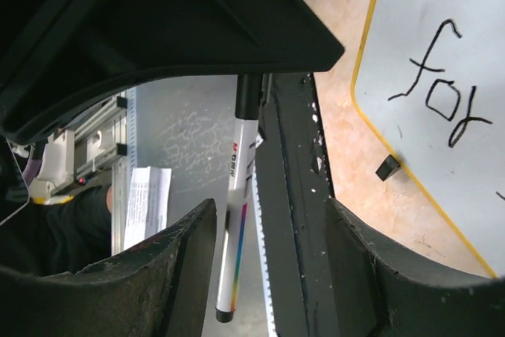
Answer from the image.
(1) Are my finger tips less than 10 centimeters off from the whiteboard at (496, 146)? (Y/N)
Solution: N
(2) What's the depth to the marker? Tell me briefly.
Solution: Measured from the camera, the marker is 13.5 centimeters away.
(3) Q: lateral offset of the marker from the end effector's fingertips. Use a full sentence.
Solution: Compared with the fingertips, the marker sits off to the side by 0.8 centimeters to the left.
